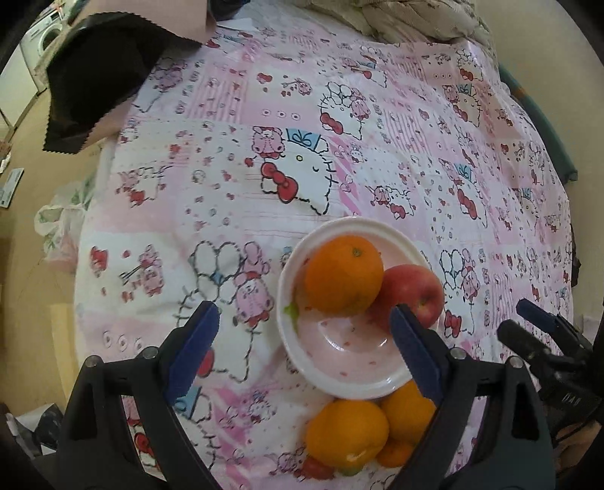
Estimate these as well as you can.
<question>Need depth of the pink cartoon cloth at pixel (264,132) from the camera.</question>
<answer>I'd say 29.1 centimetres.</answer>
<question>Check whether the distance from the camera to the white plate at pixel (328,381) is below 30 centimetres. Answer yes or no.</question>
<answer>yes</answer>
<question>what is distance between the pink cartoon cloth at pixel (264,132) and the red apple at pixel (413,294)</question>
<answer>It's about 27.2 centimetres.</answer>
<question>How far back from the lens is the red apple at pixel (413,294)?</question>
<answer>20.0 centimetres, roughly.</answer>
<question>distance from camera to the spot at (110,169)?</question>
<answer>21.2 centimetres from the camera.</answer>
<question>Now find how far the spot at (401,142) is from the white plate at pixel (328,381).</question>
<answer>Looks like 38.2 centimetres.</answer>
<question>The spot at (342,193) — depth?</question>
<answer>29.0 centimetres or so.</answer>
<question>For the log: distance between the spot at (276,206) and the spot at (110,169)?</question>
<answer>It comes to 23.1 centimetres.</answer>
